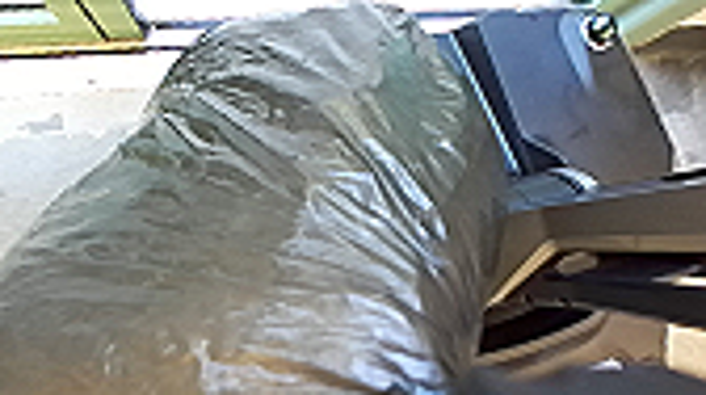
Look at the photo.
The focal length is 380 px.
[request] Along the optical axis, what's the offset from the surface at (x=661, y=170) to the surface at (x=691, y=60), in inches? Say it as you would aloud.
[reply] nineteen inches
[request] Find the distance between the surface at (x=98, y=115) and the surface at (x=666, y=191). (in inches) Say it as you would aloud.
[reply] thirty-four inches
[request] Measure how far the surface at (x=518, y=174) and the surface at (x=81, y=27) are from each other. (in inches) Say it as you would aloud.
[reply] thirty-two inches
[request] which one closer to camera, the surface at (x=313, y=136) or the surface at (x=81, y=27)?
[reply] the surface at (x=313, y=136)
[request] What depth does the camera see the surface at (x=518, y=174) at, in inches? Say it as you would aloud.
[reply] twenty-one inches
[request] Of the surface at (x=666, y=191) and the surface at (x=98, y=115), which one is farther from the camera?
[reply] the surface at (x=98, y=115)
[request] The surface at (x=661, y=170) to the surface at (x=691, y=60), how far, in inches? Say it as you would aloud.
[reply] thirty inches
